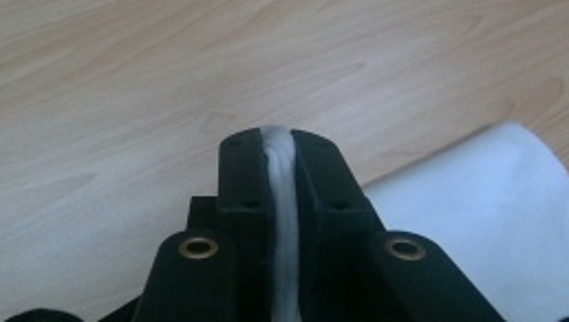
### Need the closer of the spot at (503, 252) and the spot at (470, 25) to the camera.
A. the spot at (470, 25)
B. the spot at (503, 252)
B. the spot at (503, 252)

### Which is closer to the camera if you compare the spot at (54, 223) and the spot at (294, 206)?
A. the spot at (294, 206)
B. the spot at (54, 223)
A. the spot at (294, 206)

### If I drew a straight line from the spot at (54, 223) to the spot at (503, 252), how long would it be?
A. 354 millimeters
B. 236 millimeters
B. 236 millimeters

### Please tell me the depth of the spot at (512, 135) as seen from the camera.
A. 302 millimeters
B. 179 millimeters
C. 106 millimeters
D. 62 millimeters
A. 302 millimeters

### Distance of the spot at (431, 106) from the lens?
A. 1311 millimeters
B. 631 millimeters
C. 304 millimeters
C. 304 millimeters

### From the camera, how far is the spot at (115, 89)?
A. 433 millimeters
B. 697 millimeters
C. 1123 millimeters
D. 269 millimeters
D. 269 millimeters

